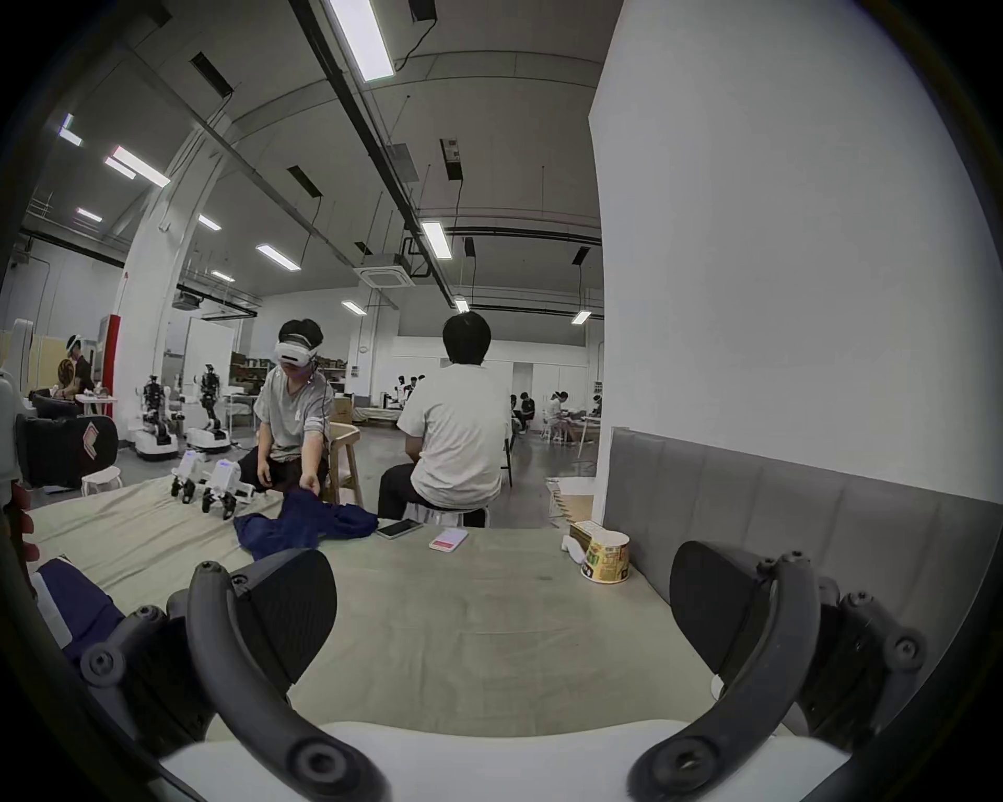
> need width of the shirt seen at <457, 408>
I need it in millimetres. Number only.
402
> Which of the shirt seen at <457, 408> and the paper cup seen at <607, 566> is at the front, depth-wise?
paper cup
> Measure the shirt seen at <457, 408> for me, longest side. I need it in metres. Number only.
0.591
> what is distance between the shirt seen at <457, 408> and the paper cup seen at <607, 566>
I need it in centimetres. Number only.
77.1
